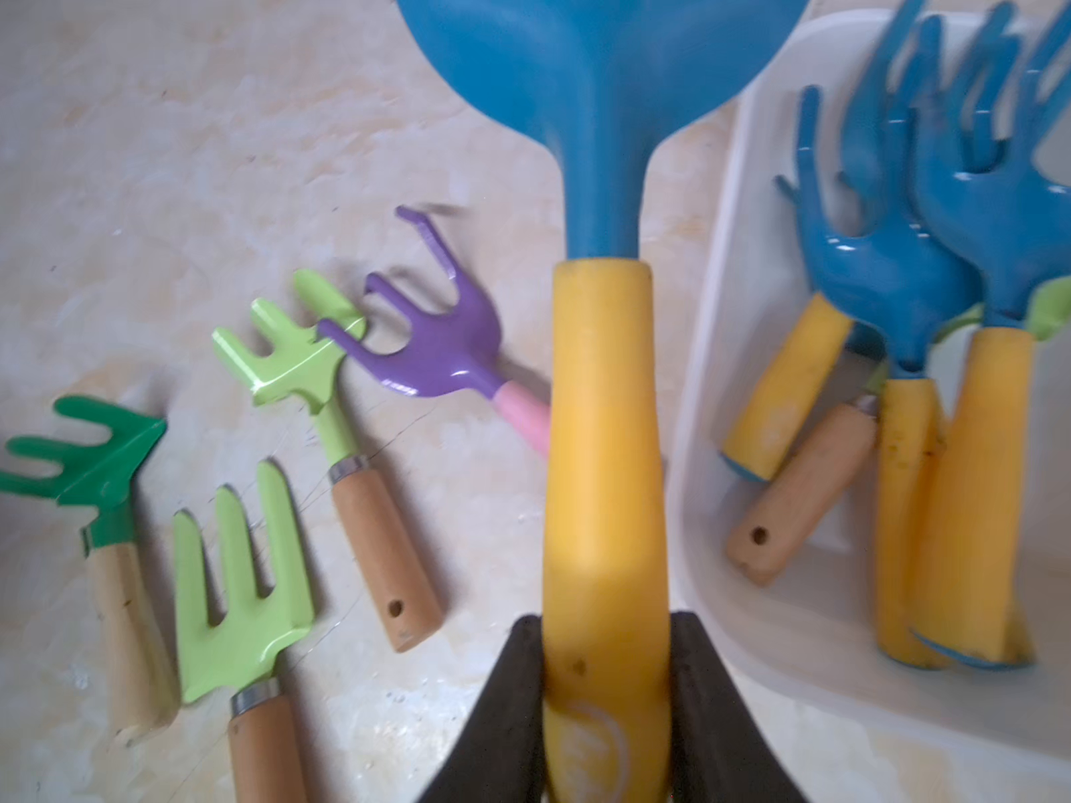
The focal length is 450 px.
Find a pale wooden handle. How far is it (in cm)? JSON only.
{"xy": [399, 587], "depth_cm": 20.0}
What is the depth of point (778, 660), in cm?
14.2
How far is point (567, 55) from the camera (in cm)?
7.9
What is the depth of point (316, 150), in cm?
29.2
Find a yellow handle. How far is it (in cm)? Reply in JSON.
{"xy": [788, 389], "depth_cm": 18.3}
